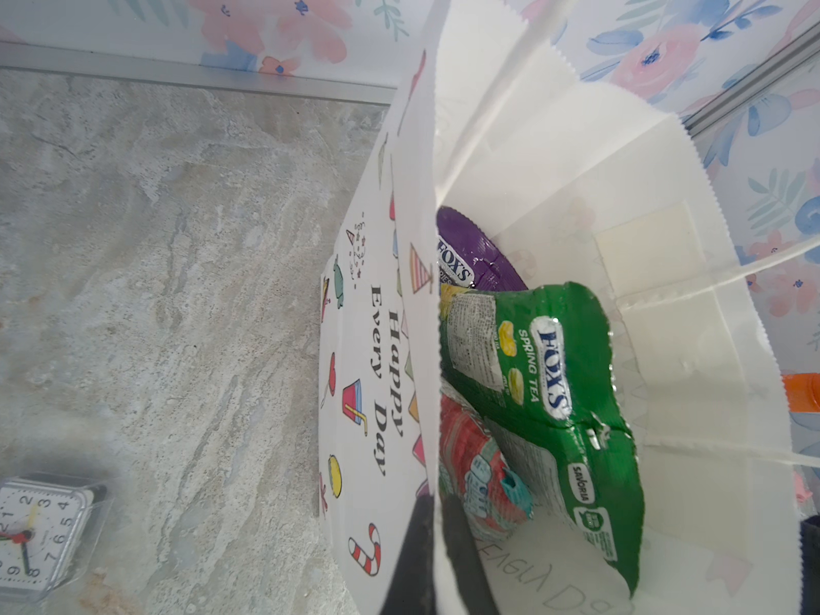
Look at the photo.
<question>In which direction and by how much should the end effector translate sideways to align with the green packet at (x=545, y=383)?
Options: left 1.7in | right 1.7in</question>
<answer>right 1.7in</answer>
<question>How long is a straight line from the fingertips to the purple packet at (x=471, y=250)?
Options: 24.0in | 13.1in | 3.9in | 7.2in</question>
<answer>7.2in</answer>
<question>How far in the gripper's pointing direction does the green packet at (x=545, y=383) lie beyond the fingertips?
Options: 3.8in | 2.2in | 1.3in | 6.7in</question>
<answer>2.2in</answer>
